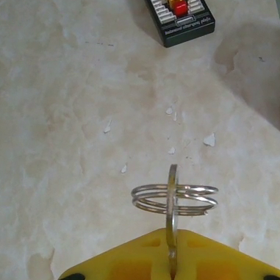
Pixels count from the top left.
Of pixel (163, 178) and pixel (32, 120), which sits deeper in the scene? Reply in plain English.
pixel (32, 120)
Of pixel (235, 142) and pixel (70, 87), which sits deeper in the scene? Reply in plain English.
pixel (70, 87)
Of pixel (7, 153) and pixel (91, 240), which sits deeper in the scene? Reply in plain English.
pixel (7, 153)
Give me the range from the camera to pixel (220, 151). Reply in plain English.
12 in.
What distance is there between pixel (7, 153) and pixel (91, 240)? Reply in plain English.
I'd say 6 in.
